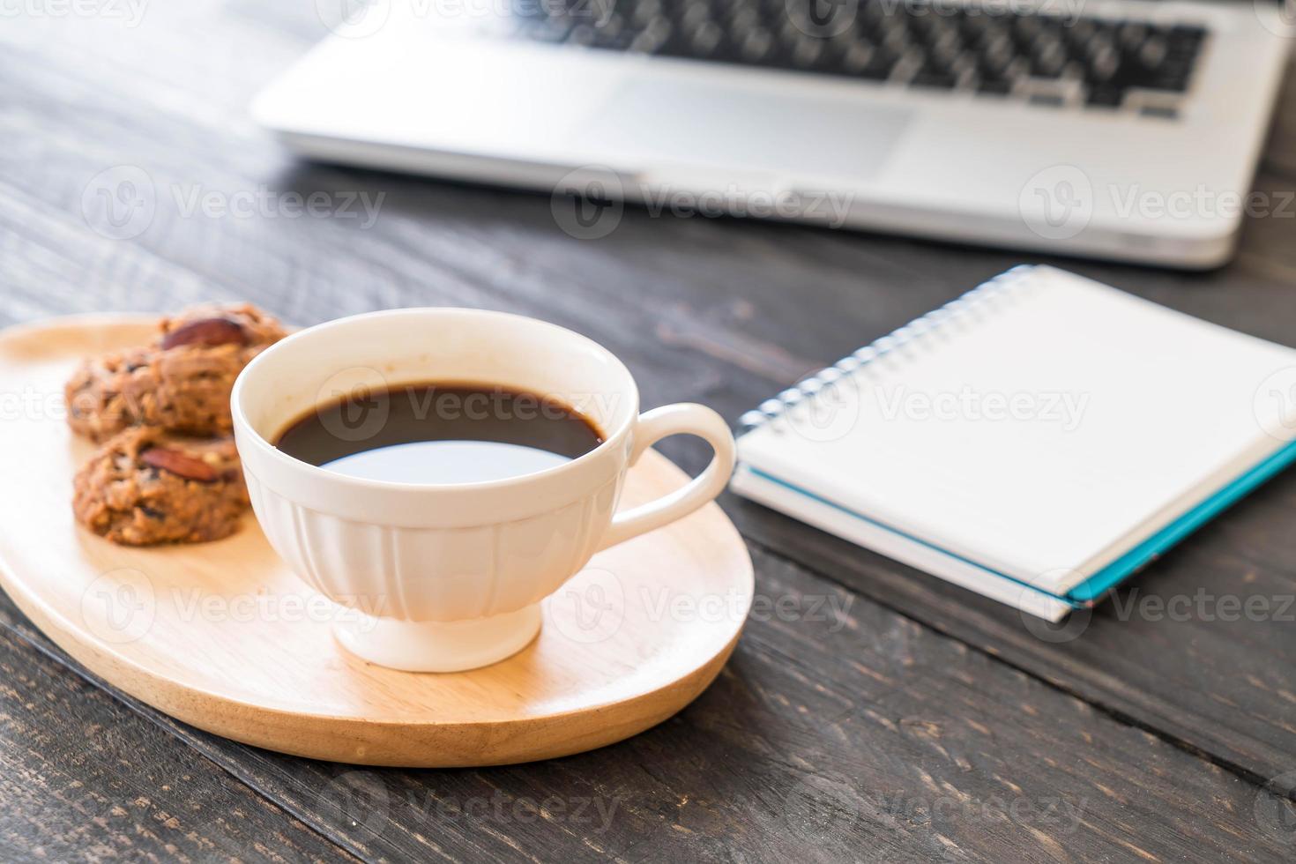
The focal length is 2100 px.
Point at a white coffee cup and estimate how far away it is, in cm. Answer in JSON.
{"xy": [458, 530], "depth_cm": 44.4}
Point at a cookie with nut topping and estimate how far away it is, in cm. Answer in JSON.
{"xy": [173, 373], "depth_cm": 53.0}
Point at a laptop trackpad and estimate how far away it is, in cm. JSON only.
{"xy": [744, 127], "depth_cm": 74.9}
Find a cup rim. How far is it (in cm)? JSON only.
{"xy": [435, 488], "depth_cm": 43.8}
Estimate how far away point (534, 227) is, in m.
0.719
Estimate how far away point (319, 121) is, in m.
0.734
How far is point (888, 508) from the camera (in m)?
0.541
